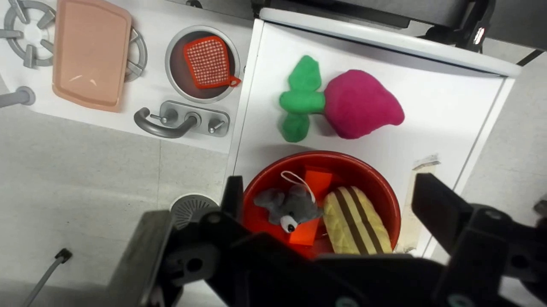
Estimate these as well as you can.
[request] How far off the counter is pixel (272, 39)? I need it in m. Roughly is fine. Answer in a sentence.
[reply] Relative to the counter, the height of pixel (272, 39) is 0.00 metres.
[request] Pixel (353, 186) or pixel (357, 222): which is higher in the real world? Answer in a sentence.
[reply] The one that's higher is pixel (357, 222).
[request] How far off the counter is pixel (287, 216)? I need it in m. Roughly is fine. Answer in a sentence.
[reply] Relative to the counter, the height of pixel (287, 216) is 0.05 metres.
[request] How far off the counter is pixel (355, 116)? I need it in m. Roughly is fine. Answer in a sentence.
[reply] Measured up from the counter, pixel (355, 116) is at 0.04 metres.
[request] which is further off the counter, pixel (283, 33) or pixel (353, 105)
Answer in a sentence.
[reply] Of pixel (283, 33) and pixel (353, 105), pixel (353, 105) is higher.
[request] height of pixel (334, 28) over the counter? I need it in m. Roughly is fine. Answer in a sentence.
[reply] Measured up from the counter, pixel (334, 28) is at 0.04 metres.
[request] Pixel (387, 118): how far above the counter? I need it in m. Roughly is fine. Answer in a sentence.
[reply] Pixel (387, 118) is 0.04 metres above the counter.
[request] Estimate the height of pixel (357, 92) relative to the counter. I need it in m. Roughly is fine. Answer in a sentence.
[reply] Relative to the counter, the height of pixel (357, 92) is 0.04 metres.
